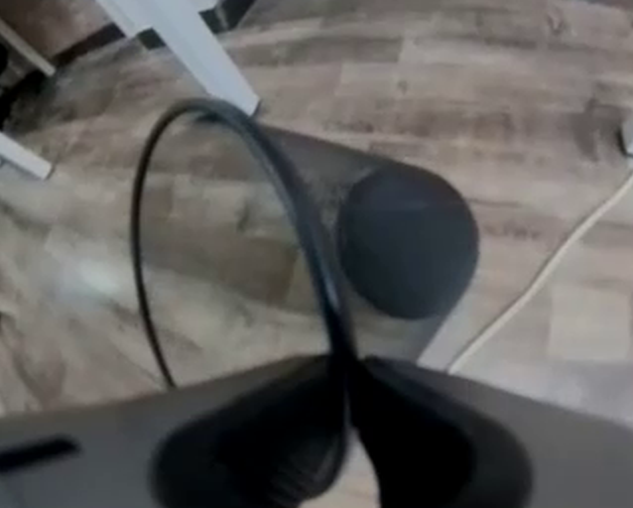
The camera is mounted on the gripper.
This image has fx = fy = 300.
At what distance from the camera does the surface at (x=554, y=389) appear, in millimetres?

The camera is 292mm from the surface at (x=554, y=389).

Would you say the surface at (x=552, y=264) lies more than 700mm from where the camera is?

nope

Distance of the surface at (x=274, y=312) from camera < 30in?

yep

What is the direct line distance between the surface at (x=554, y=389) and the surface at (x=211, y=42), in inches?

They're about 29in apart.

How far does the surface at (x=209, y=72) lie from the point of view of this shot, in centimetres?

It's 47cm away.

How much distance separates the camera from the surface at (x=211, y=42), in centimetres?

The depth is 44cm.

